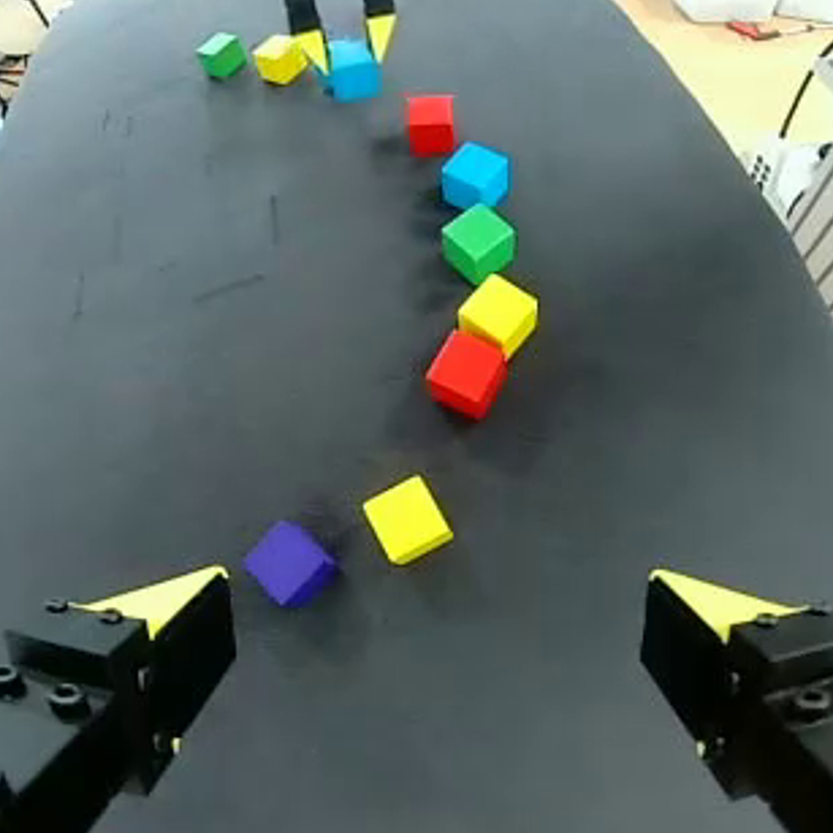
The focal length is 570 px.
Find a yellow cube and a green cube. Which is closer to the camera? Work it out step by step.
Yellow cube: pixel (405, 519), depth ~ 25.8 cm
Green cube: pixel (478, 242), depth ~ 31.2 cm
Comparison: 25.8 < 31.2
Closer: yellow cube
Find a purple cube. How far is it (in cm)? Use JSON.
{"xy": [286, 560], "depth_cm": 25.4}
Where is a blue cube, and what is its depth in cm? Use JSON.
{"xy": [478, 175], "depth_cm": 33.1}
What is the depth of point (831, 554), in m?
0.247
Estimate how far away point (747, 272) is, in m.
0.319
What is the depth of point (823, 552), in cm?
24.8
